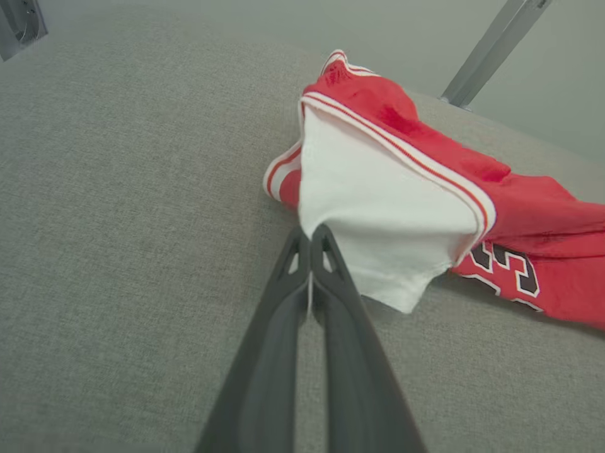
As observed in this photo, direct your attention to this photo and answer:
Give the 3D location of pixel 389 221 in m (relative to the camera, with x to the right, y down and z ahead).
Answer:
(0.039, -0.003, 0.139)

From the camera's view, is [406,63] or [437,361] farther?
[406,63]

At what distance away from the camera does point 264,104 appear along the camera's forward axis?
0.296 m

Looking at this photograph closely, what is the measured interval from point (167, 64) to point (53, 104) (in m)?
0.109

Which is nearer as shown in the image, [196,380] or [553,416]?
[196,380]

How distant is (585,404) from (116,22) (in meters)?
0.564

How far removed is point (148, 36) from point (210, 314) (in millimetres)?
316

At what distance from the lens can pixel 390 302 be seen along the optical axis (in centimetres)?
17.9

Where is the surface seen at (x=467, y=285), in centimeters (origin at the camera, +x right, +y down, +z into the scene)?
(12.8, 4.6, 24.1)

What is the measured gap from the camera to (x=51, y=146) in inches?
8.49

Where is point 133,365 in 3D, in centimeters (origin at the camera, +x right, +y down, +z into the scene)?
(-9.2, 7.5, 16.6)

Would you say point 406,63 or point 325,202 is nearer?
point 325,202

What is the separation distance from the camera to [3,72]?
25.7 cm

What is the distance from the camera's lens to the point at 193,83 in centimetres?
28.8

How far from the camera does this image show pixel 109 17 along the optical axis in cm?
33.5

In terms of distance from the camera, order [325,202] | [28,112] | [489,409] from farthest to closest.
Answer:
[28,112]
[489,409]
[325,202]

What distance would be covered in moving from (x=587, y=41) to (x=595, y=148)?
312 millimetres

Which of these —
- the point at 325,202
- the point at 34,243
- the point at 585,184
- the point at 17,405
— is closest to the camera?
the point at 325,202

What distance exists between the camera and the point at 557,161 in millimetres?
412

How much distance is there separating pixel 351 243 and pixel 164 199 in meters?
0.142

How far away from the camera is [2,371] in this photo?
0.490 ft

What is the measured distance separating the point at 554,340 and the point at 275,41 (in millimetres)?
428

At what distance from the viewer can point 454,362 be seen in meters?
0.210
